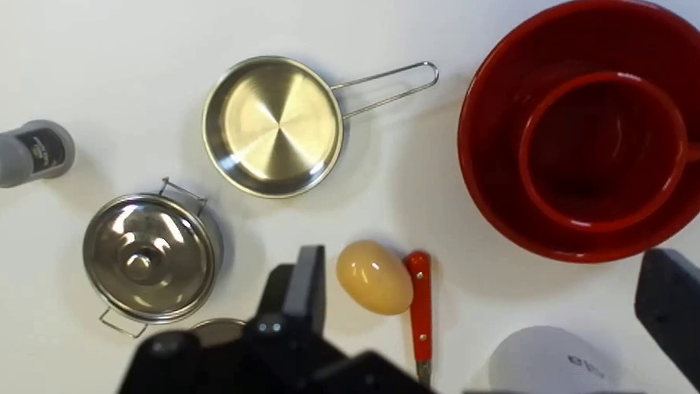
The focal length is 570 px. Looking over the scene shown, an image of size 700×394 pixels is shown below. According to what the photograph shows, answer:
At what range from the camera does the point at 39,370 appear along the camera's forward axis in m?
0.504

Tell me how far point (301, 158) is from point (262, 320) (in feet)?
1.005

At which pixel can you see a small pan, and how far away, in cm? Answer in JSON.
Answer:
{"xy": [278, 127], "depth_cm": 41.5}

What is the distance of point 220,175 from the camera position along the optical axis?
0.442m

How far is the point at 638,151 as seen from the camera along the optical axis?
35.4 centimetres

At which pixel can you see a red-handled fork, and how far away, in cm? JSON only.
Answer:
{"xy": [420, 305], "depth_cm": 43.2}

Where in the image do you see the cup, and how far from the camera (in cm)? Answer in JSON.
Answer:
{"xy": [546, 362], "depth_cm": 38.7}

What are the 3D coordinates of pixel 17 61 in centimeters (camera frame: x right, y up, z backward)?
(-25.0, 10.2, -44.5)

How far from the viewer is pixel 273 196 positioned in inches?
16.56

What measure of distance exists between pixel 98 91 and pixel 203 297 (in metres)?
0.174

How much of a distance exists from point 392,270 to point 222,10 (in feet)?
0.725

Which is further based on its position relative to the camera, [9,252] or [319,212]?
[9,252]

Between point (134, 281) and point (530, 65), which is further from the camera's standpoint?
point (134, 281)

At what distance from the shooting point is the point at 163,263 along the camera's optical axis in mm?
422

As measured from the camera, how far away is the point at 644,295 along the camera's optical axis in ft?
0.509

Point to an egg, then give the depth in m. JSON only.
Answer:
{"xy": [376, 277], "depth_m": 0.403}

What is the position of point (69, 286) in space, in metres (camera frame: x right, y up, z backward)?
(-0.231, -0.074, -0.481)

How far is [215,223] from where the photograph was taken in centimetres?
44.3

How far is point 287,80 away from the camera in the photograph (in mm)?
407

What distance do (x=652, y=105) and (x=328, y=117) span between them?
20.7cm

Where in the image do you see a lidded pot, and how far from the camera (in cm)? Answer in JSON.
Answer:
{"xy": [148, 257], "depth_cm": 42.1}

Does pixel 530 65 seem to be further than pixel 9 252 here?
No
